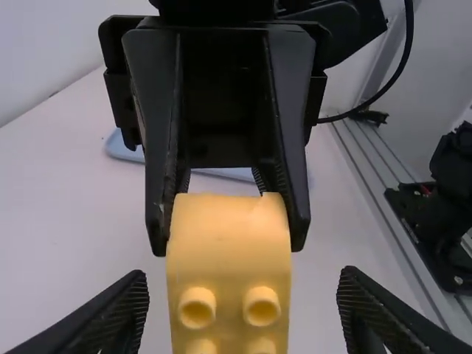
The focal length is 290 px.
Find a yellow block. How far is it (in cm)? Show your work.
Pixel: (230, 267)
Edges: (167, 273), (290, 273)
Size in pixels = 290 - 167 = 123 px
Physical size ≈ 3.1 cm
Depth = focal length * physical size / size in pixels = 290 * 3.1 / 123 = 7.3 cm
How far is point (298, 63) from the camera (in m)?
0.103
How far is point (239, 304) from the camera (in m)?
0.073
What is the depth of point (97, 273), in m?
0.316
